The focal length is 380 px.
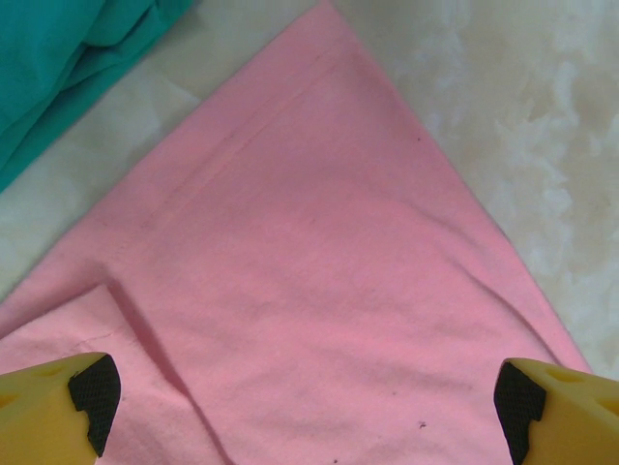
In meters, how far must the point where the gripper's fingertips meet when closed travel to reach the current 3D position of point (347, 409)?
0.097

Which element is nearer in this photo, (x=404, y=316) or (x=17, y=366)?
(x=17, y=366)

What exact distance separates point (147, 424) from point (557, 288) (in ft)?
0.719

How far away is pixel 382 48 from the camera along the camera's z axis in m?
0.166

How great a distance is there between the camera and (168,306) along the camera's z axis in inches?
5.82

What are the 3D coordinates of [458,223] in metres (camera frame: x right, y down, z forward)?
(0.077, -0.006, 0.187)

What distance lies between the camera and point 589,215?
0.705 ft

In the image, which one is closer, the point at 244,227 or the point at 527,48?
the point at 244,227

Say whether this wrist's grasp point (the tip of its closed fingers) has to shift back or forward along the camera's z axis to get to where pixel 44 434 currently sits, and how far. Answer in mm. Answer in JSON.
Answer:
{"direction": "back", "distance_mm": 23}

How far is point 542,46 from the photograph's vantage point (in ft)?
0.636

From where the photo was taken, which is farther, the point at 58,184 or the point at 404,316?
the point at 404,316

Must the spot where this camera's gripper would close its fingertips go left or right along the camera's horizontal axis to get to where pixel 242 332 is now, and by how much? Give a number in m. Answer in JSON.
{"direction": "left", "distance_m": 0.026}

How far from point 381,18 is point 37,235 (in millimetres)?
162

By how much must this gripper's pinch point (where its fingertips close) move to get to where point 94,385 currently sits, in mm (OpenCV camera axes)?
(-48, 0, -8)

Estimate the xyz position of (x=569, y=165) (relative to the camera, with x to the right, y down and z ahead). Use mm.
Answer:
(146, -39, 207)

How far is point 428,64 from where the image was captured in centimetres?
17.4

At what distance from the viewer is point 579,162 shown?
8.22 inches

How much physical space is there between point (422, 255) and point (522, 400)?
0.335 ft

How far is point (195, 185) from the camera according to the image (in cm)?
14.7

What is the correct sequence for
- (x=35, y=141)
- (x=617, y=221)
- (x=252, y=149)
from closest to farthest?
(x=35, y=141) < (x=252, y=149) < (x=617, y=221)

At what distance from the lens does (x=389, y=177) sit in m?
0.173

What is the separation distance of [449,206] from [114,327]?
156mm

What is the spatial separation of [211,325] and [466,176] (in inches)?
5.44

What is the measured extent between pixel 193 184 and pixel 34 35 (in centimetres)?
6.5

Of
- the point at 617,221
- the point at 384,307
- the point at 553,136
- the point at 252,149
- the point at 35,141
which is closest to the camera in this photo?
the point at 35,141

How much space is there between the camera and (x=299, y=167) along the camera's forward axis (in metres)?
0.159

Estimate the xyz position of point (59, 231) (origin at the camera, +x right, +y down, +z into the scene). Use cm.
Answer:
(-8.7, -0.2, 13.4)
